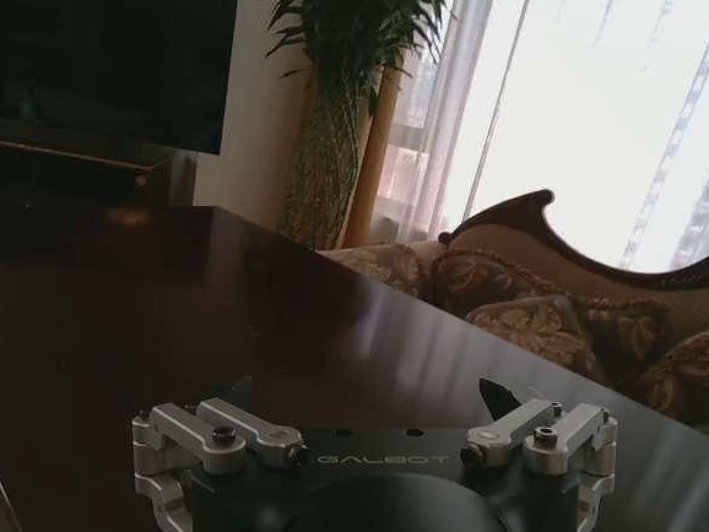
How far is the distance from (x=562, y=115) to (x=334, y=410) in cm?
215.3

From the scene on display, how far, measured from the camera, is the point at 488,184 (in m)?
2.373

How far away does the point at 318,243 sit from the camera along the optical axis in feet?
7.390

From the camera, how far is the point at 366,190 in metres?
2.750

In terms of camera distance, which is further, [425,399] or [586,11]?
[586,11]

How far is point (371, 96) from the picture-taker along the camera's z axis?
84.34 inches

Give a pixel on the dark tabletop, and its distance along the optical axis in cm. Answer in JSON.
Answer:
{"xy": [128, 299], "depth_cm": 43.6}

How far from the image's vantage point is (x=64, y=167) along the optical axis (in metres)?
2.134

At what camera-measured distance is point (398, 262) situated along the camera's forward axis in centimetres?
155.8

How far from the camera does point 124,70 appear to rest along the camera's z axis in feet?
6.793

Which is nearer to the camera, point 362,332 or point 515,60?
point 362,332

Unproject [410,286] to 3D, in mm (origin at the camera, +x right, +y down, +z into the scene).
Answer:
(177, 65, 1534)

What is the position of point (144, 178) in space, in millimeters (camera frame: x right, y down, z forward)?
(-949, -396, 2150)

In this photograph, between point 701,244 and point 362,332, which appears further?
point 701,244

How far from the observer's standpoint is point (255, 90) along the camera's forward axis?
8.608 feet

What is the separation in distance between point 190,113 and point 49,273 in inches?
77.17

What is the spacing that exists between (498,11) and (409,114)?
0.647m

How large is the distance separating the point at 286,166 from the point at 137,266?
2501 mm
